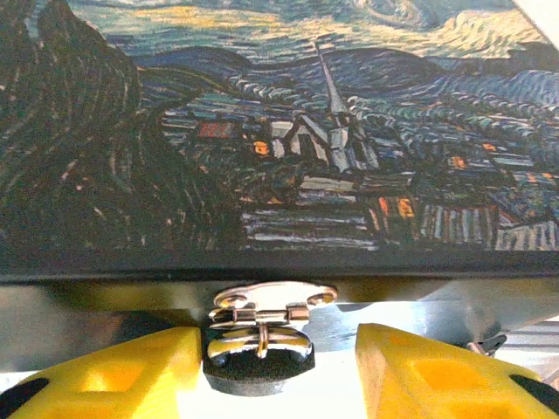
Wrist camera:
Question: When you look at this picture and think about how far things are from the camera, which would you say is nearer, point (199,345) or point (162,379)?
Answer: point (162,379)

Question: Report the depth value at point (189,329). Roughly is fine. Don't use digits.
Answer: eight centimetres

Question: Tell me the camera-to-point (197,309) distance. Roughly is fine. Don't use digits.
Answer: eight centimetres

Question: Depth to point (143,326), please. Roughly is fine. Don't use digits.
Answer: nine centimetres

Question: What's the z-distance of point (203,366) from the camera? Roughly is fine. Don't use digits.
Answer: nine centimetres

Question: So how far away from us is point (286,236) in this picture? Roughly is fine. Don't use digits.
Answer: eight centimetres

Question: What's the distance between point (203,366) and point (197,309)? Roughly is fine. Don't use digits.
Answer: two centimetres

